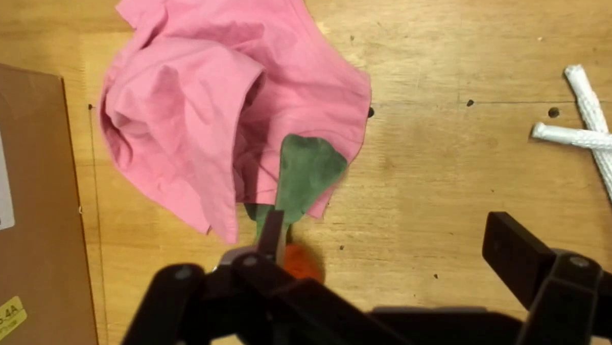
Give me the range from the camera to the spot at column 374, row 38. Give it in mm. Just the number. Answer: 346
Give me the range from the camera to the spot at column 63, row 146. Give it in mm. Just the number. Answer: 409
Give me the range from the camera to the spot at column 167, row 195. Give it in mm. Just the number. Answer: 390
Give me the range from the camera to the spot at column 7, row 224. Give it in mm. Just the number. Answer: 338
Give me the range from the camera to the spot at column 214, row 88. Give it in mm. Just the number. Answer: 260
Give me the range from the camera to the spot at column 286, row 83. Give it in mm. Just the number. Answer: 357
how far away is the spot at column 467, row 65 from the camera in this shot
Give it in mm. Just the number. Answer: 331
